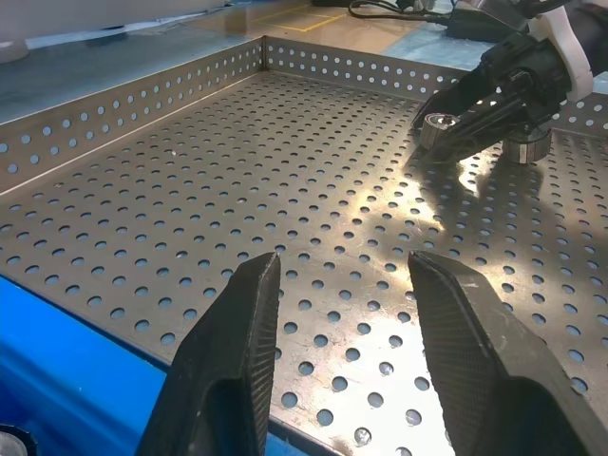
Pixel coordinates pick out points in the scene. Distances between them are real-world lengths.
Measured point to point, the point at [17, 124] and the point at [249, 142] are 16.2 cm apart.
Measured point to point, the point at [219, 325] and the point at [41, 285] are 16.2 cm apart.
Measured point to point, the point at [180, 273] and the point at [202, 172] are 10.7 cm apart.
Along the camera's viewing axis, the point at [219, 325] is 7.3 cm out.
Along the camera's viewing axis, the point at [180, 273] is 19.6 cm out.
